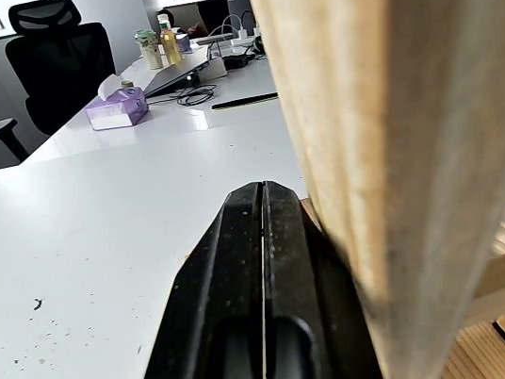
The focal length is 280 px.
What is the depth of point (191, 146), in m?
0.525
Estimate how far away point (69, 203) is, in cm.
41.8
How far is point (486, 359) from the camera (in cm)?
16.7
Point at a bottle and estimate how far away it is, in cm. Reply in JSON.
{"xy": [168, 37], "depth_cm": 111.3}
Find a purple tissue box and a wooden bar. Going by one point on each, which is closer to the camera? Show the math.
Purple tissue box: at (124, 107), depth ≈ 64.8 cm
Wooden bar: at (405, 32), depth ≈ 4.3 cm
Depths: 4.3 < 64.8
Closer: wooden bar
